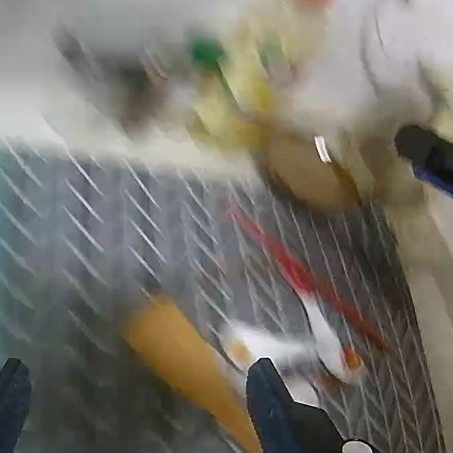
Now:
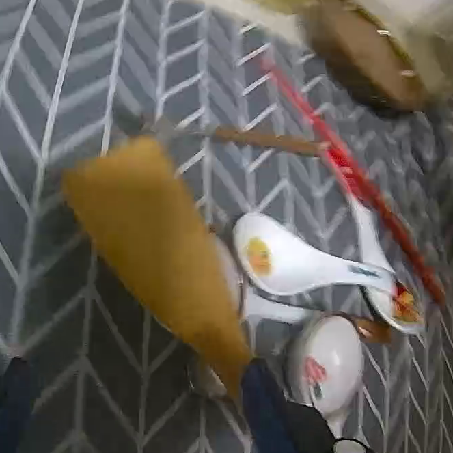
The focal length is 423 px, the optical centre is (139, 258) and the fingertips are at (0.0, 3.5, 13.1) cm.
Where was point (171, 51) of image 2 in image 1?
[160, 214]
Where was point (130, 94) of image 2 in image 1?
[139, 254]
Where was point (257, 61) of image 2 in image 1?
[222, 206]
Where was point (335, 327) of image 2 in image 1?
[300, 386]
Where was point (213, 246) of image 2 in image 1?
[208, 350]
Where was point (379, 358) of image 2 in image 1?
[339, 400]
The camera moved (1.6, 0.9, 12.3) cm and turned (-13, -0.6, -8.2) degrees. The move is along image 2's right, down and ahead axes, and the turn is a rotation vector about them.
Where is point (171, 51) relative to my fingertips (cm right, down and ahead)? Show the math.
Same point in image 1: (160, 214)
Lens distortion: too large to triangulate
Depth by eye ≈ 23.5 cm
Right of the camera ≈ 1.9 cm
Down from the camera ≈ -12.6 cm
From the fingertips = (right, down, depth) − fingertips = (1.9, -12.6, 23.5) − (0.0, 3.5, 13.1) = (1.9, -16.1, 10.4) cm
Between the fingers? no
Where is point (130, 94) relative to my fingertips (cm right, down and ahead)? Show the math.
Same point in image 1: (139, 254)
Lens distortion: too large to triangulate
Depth by eye ≈ 21.2 cm
Right of the camera ≈ -0.4 cm
Down from the camera ≈ -8.7 cm
From the fingertips = (right, down, depth) − fingertips = (-0.4, -8.7, 21.2) − (0.0, 3.5, 13.1) = (-0.4, -12.2, 8.1) cm
Between the fingers? no
